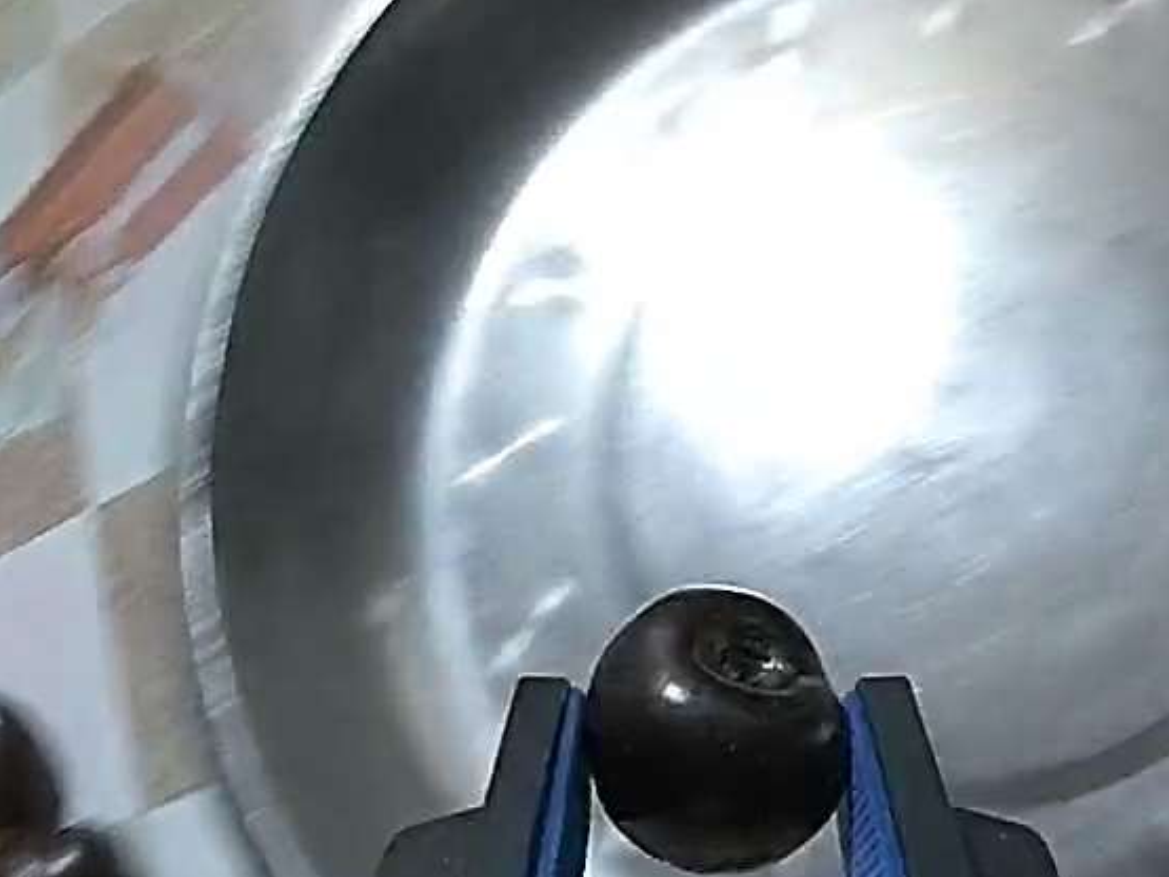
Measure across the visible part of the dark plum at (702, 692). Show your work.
Real size: about 2.7 cm
Endpoints: (674, 593), (753, 869)
Apparent size = sqrt((753 - 674)^2 + (869 - 593)^2) = 287 px
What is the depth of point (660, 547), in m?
0.196
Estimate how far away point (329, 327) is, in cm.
20.8
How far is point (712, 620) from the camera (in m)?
0.115
